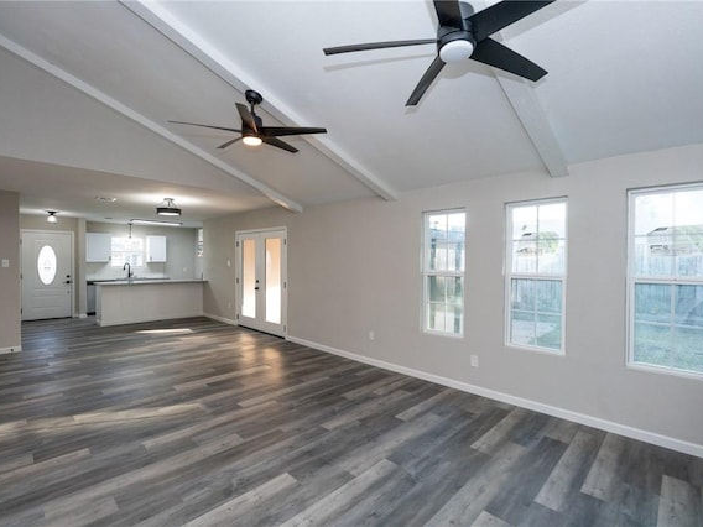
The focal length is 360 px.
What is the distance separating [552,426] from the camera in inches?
133

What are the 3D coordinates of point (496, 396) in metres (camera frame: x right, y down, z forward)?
(1.61, 1.48, 4.00)

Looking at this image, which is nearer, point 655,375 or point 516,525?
point 516,525

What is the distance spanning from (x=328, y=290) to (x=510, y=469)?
150 inches

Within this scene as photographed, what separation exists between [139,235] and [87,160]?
658 cm

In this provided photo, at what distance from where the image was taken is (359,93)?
10.6ft

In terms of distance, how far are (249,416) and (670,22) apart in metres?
4.27

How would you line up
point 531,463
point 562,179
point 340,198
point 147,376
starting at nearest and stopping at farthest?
point 531,463
point 562,179
point 147,376
point 340,198

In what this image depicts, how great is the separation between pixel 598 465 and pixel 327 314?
4.01 m

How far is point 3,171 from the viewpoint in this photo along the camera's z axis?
4.33 m

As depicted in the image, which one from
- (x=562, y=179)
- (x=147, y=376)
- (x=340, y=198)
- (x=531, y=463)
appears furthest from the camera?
(x=340, y=198)

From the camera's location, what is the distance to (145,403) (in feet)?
12.0

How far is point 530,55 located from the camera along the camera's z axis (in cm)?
251

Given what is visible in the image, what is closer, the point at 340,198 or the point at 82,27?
the point at 82,27

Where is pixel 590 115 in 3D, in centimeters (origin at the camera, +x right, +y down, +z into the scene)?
(191, -118, 289)

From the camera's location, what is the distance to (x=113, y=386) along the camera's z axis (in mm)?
4111

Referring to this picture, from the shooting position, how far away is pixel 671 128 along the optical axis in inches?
112

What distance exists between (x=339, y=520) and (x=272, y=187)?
480 centimetres

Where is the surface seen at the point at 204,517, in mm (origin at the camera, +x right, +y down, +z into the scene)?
(-867, 1499, 2070)

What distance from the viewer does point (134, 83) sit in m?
3.81

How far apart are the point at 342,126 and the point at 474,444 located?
3.26 m

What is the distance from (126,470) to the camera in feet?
8.22

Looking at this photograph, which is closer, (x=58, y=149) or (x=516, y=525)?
(x=516, y=525)
